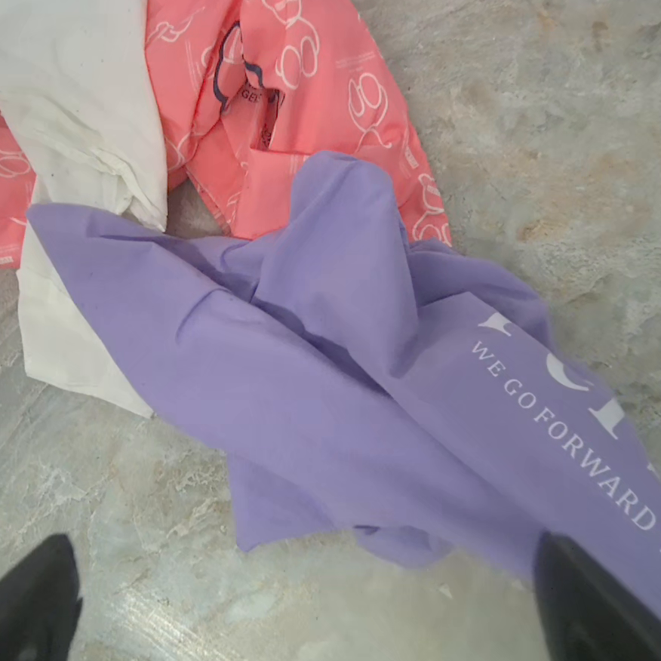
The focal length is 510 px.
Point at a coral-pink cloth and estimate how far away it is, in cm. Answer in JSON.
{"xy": [272, 82], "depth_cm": 34.8}
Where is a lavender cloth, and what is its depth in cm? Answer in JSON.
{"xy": [353, 356], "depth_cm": 30.0}
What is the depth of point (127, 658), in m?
0.349
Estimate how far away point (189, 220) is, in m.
0.458
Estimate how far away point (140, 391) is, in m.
0.376
